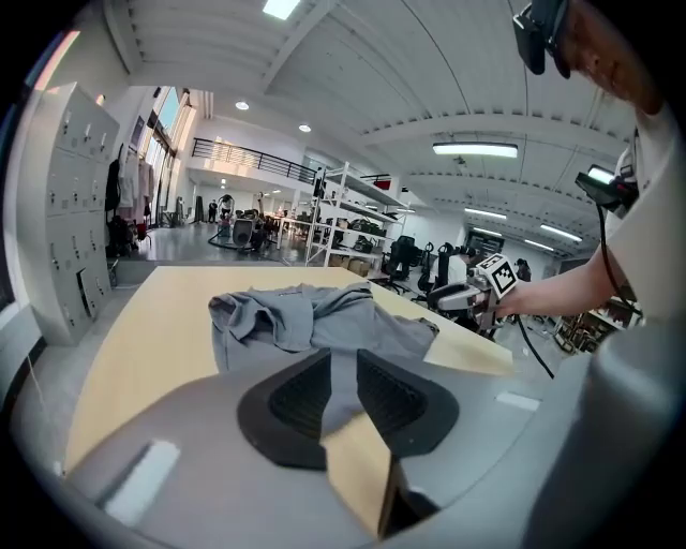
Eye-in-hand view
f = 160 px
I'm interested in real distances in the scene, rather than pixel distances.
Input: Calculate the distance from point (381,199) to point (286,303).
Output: about 11.5ft
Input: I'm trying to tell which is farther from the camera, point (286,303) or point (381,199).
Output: point (381,199)
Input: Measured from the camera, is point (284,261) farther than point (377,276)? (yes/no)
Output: no
